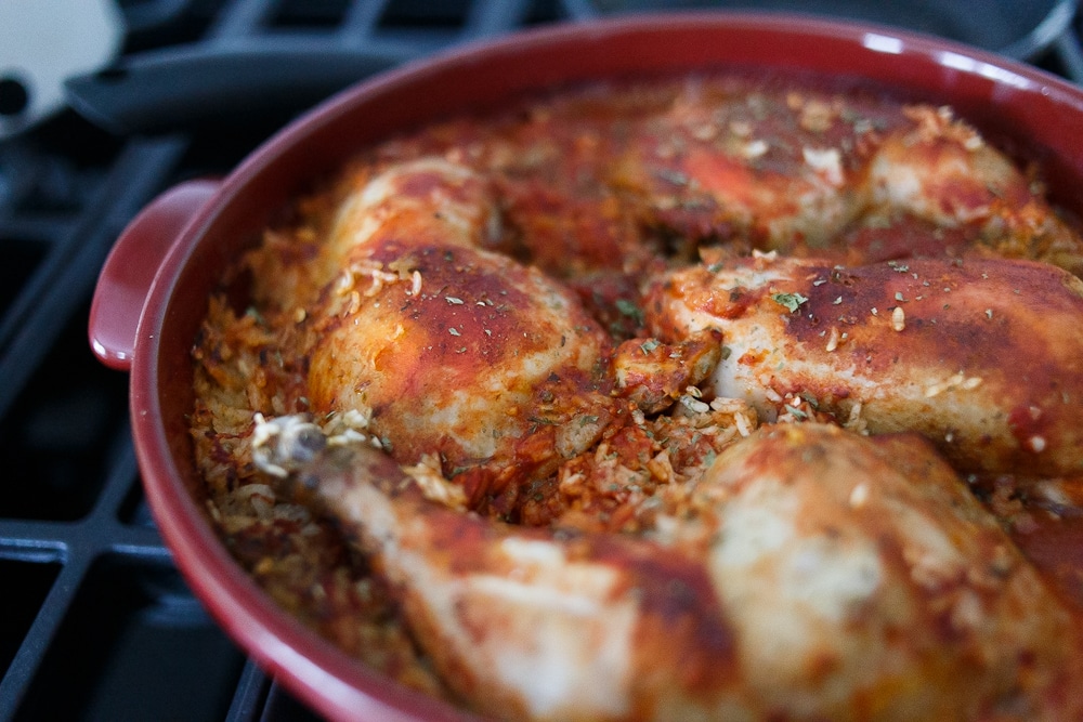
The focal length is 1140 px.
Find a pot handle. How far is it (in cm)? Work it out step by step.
Location: (138, 268)
Edge pixels: (96, 355), (183, 182)
Apparent size = √((183 - 96)² + (355 - 182)²) = 194 px
Real size ≈ 6.6 cm
Depth = focal length × real size / apparent size = 1140 × 6.6 / 194 = 38.8 cm
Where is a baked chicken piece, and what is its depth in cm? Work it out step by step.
Location: (453, 337)
Edge pixels: (349, 197), (550, 470)
Apparent size = √((550 - 349)² + (470 - 197)²) = 339 px
Real size ≈ 10.8 cm
Depth = focal length × real size / apparent size = 1140 × 10.8 / 339 = 36.3 cm
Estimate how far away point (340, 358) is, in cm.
36.7
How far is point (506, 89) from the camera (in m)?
0.482
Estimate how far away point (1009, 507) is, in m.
0.344
